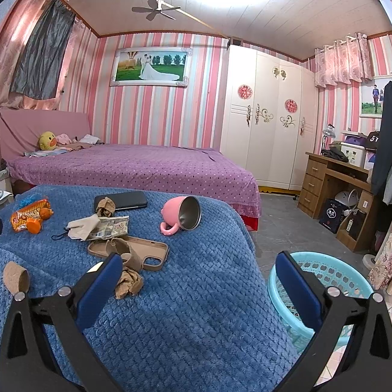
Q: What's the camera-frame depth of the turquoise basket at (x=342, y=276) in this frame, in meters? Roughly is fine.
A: Approx. 0.31 meters.
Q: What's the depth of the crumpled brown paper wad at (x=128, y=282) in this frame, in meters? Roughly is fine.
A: Approx. 0.22 meters.
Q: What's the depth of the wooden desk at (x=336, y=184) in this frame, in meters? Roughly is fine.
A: Approx. 1.71 meters.
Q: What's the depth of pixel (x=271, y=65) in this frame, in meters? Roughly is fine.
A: Approx. 2.11 meters.
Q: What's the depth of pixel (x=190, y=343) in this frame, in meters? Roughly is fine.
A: Approx. 0.17 meters.
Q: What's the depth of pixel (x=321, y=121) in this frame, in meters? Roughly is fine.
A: Approx. 2.33 meters.
